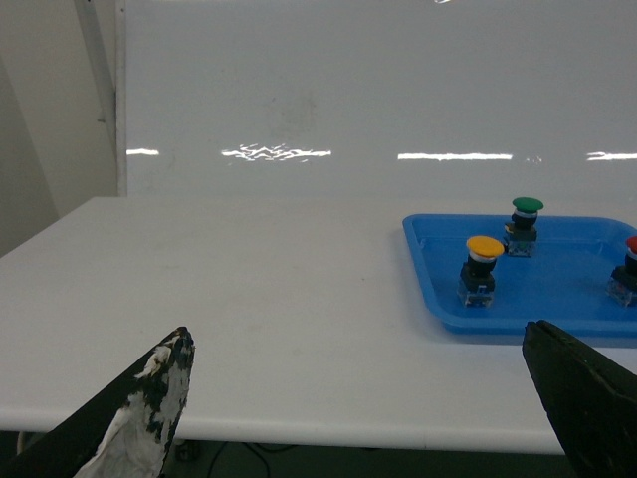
How much further along its pointing direction must the tool tip go to reach the level of the box at (x=517, y=320)?
[A] 11.8 centimeters
[B] 23.1 centimeters
B

How should I move, left or right, to get my gripper in line with the box at (x=517, y=320)?
[A] left
[B] right
B

the yellow button at (x=481, y=268) less than 19 centimeters from the end effector fingertips
[A] Yes
[B] No
B

